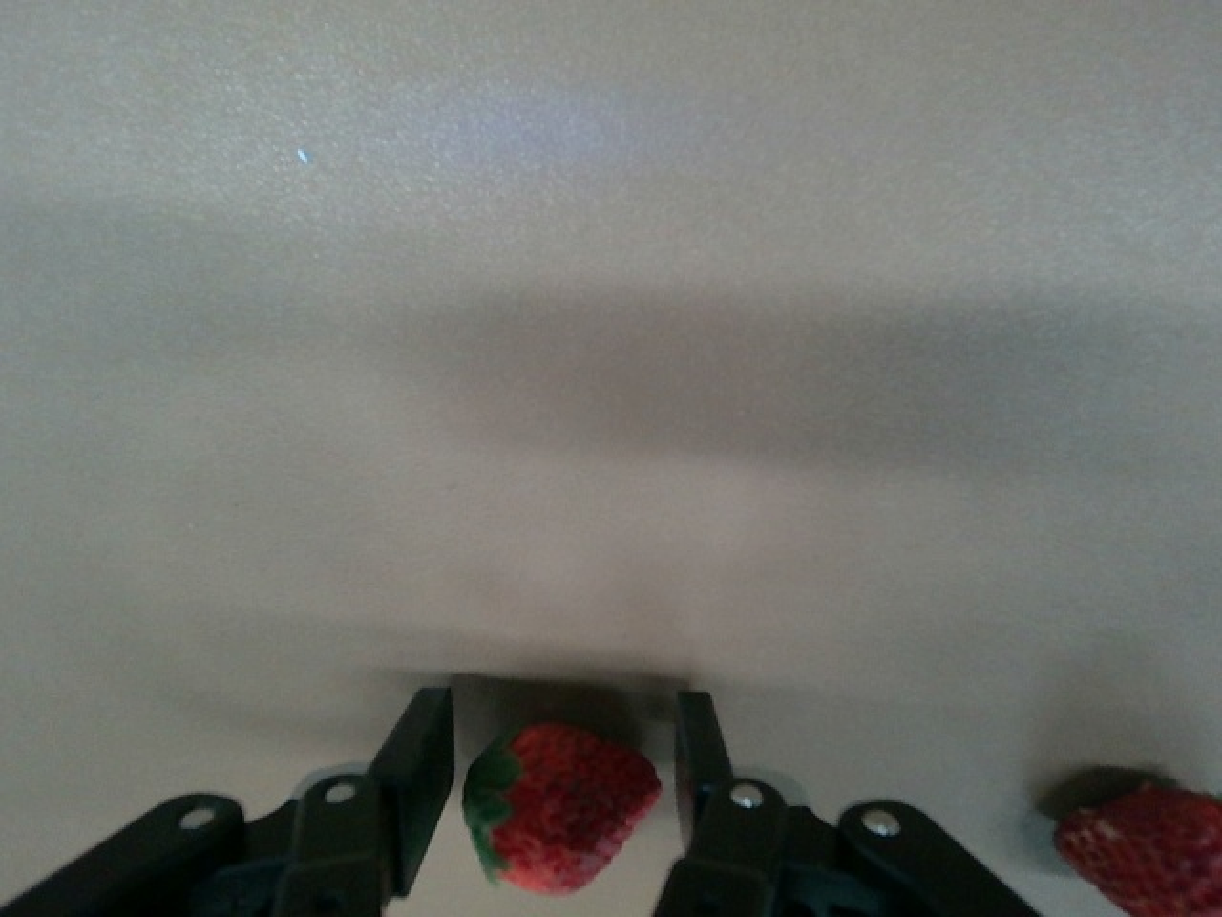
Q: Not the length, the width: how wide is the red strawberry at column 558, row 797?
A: 3.2 cm
